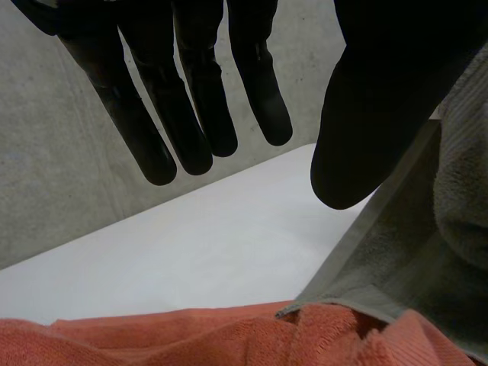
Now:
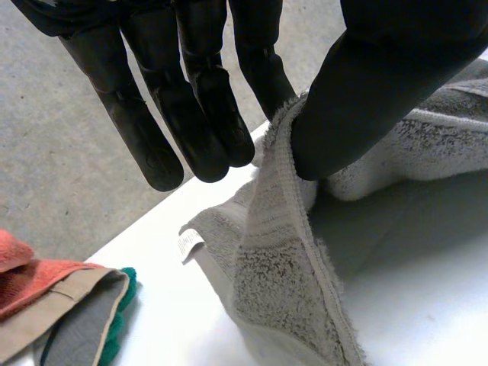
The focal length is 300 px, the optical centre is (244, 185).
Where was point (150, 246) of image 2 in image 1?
[70, 287]
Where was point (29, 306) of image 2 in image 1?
out of view
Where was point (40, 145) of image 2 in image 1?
out of view
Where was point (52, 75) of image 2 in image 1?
[24, 66]
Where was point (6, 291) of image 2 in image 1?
out of view
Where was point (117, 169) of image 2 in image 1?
[63, 183]
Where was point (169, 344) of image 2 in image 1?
out of view
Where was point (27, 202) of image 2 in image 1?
out of view
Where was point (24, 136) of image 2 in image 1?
out of view
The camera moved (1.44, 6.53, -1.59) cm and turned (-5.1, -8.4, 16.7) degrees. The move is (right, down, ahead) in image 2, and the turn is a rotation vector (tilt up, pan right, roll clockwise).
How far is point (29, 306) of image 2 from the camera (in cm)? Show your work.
In image 1: out of view, so can't triangulate
Estimated depth ~ 26.7 cm
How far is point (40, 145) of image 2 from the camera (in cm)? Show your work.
In image 1: out of view, so can't triangulate
Estimated depth ~ 55.8 cm
